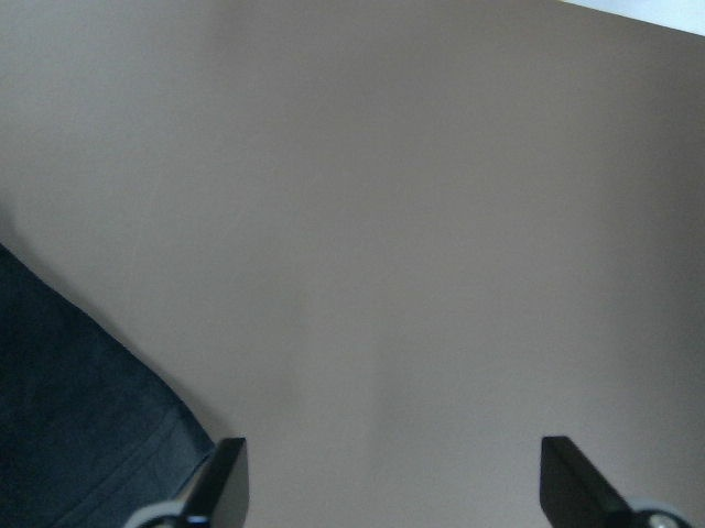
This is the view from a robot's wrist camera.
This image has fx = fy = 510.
[request] Work out how far the sleeve near (77, 440) is from the camera's viewpoint.
1. 199 mm
2. 136 mm
[reply] 1
[request] Measure how far point (82, 430) and the sleeve near (77, 440) are from each other. Use mm.
[reply] 4 mm
[request] Find the distance between point (272, 304) and the camera.
1. 1093 mm
2. 110 mm
3. 509 mm
4. 237 mm
[reply] 4
[request] Next, the distance between point (273, 374) and point (110, 422).
1. 23 mm
2. 39 mm
3. 67 mm
4. 114 mm
[reply] 3
[request] Please estimate how far point (434, 509) lies from point (272, 304).
1. 114 mm
2. 379 mm
3. 207 mm
4. 62 mm
[reply] 1
[request] Can you tell how much farther the camera is from point (557, 180) than from point (82, 430)?
1. 338 mm
2. 93 mm
3. 143 mm
4. 220 mm
[reply] 2
[request] Range to point (434, 509)?
1. 396 mm
2. 215 mm
[reply] 2
